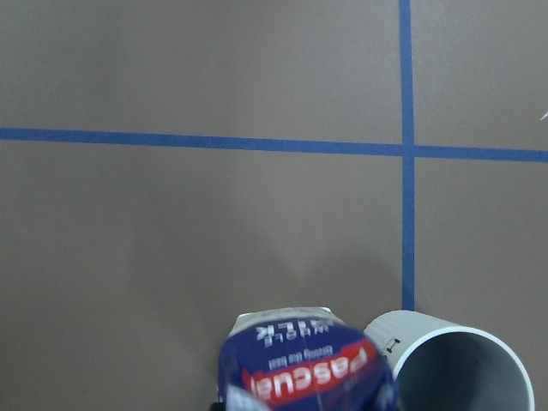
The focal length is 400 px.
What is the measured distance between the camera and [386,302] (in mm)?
316

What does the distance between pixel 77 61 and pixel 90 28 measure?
3.1 centimetres

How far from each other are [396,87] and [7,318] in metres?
0.365

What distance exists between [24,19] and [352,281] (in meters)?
0.354

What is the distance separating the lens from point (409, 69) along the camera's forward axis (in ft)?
1.114

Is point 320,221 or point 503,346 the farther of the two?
point 320,221

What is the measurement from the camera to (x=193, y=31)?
1.119 ft

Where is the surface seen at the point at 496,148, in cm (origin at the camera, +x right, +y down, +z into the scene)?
(18.5, -4.7, 33.2)

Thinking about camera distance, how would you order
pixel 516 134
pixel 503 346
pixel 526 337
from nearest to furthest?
pixel 503 346
pixel 526 337
pixel 516 134

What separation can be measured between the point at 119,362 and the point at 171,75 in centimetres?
23.5

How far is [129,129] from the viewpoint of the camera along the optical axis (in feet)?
1.082

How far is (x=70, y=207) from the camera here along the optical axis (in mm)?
321

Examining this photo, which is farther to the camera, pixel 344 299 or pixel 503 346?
pixel 344 299

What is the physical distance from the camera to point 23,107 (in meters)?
0.331

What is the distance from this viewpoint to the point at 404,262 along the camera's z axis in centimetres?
32.0

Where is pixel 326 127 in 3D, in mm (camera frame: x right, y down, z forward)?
(44, -65, 332)

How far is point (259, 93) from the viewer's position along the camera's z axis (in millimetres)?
335

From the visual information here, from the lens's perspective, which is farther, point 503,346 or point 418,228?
point 418,228

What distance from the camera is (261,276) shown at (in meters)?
0.317

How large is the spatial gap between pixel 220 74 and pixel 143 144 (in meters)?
0.087

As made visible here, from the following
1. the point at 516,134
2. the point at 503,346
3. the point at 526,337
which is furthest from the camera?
the point at 516,134

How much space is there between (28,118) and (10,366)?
198mm

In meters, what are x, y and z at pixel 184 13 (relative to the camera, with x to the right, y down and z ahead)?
(-0.076, -0.165, 0.343)
